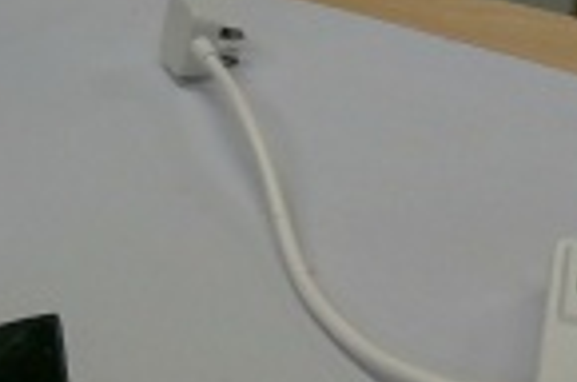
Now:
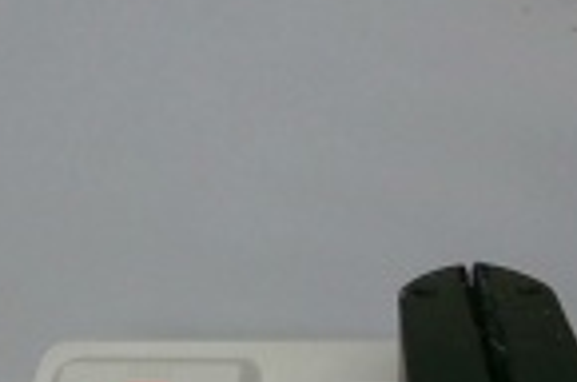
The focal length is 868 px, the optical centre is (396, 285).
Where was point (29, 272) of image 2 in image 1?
[502, 228]
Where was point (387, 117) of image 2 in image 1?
out of view
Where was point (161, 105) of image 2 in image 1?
[551, 165]
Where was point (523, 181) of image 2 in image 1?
out of view
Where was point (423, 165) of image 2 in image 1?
out of view
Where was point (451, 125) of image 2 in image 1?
out of view
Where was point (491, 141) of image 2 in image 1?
out of view
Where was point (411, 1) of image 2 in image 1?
out of view
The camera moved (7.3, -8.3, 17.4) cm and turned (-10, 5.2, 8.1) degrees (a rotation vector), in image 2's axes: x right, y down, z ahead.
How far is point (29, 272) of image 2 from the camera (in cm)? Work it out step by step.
Match in image 1: (502, 228)
Lens distortion: small
With the camera's turn undone = (502, 228) rotated by (10, -5.2, -8.1) degrees = (404, 65)
Shift in x = 404 - 29 = 375 px
Pixels from centre = 404 - 396 = 8 px
Depth = (focal length · move right - pixels from centre · move ahead) / shift = (868 · 7.3 - 8 · 17.4) / 375 = (6336.4 - 139.2) / 375 = 6197.2 / 375 = 16.5 cm
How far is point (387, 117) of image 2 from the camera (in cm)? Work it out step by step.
Match in image 1: out of view, so can't triangulate
Depth by eye ≈ 18.4 cm
